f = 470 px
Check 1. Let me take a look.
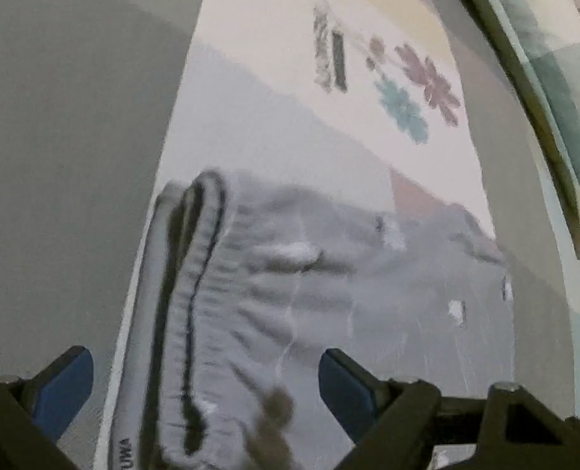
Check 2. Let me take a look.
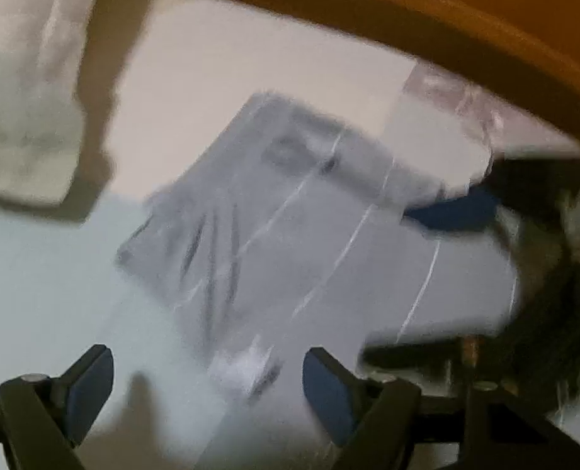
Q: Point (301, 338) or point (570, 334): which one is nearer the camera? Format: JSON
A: {"estimate": "point (570, 334)"}
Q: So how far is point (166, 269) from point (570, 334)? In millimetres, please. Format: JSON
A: {"estimate_mm": 177}
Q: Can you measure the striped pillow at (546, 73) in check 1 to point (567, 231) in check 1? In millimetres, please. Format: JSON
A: {"estimate_mm": 279}
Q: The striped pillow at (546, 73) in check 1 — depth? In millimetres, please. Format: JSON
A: {"estimate_mm": 728}
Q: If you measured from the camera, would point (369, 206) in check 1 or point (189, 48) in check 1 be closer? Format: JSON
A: {"estimate": "point (189, 48) in check 1"}
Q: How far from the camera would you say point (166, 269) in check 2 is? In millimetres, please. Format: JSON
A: {"estimate_mm": 222}
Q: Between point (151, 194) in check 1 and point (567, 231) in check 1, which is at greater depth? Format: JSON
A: {"estimate": "point (567, 231) in check 1"}
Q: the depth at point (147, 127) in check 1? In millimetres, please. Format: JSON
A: {"estimate_mm": 204}
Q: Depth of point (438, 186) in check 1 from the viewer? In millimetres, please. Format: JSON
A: {"estimate_mm": 390}
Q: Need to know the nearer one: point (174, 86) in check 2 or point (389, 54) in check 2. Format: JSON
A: {"estimate": "point (174, 86) in check 2"}
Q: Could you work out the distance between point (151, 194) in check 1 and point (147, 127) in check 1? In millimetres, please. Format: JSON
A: {"estimate_mm": 34}
